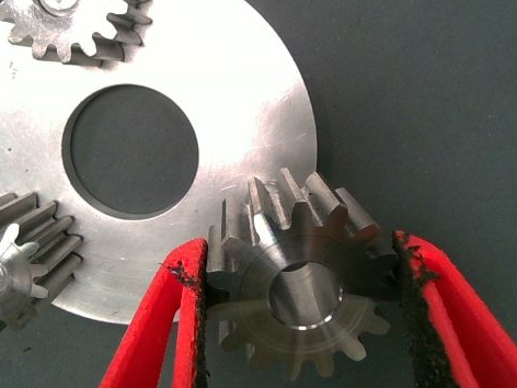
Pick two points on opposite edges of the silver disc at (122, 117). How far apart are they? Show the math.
Real size: about 10.9 cm
Edge pixels: (30, 192), (255, 10)
Size in pixels = sqrt((255 - 30)^2 + (192 - 10)^2) = 289 px
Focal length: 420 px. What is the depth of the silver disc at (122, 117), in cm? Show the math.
Depth = focal length * real size / size in pixels = 420 * 10.9 / 289 = 15.8 cm
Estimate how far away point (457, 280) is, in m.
0.08
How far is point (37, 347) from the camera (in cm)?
17.7
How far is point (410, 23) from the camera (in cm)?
16.1
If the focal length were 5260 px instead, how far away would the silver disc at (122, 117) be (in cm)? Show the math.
Depth = focal length * real size / size in pixels = 5260 * 10.9 / 289 = 198.4 cm
